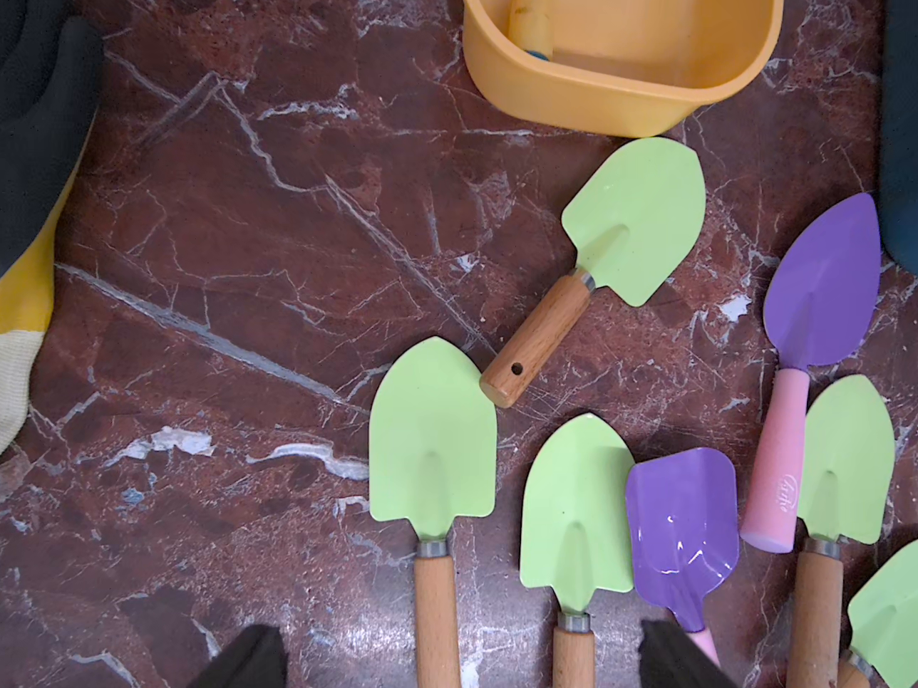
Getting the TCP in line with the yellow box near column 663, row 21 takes 12.7 cm to the right and 13.8 cm up.
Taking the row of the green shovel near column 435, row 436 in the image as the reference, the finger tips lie below it.
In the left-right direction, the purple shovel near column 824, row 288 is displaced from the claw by 23.4 cm to the right.
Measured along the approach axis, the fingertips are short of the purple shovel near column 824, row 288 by 23.3 cm.
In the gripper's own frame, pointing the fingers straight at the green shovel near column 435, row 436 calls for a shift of 1.3 cm to the left and 6.5 cm down.
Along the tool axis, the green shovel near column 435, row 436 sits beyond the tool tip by 16.8 cm.
